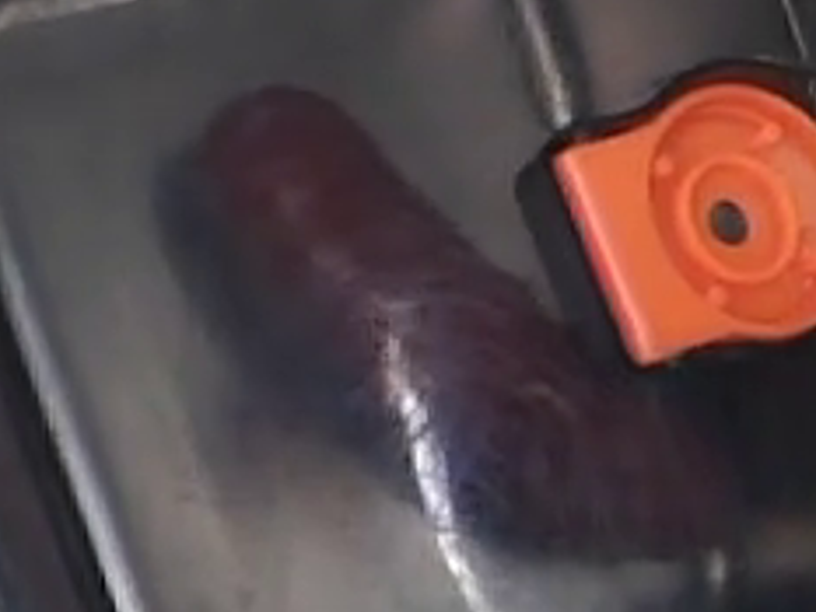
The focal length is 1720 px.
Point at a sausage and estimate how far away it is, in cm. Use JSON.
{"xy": [422, 347], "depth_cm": 24.0}
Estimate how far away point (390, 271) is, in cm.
23.7
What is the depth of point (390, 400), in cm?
25.0
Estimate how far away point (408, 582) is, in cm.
25.4
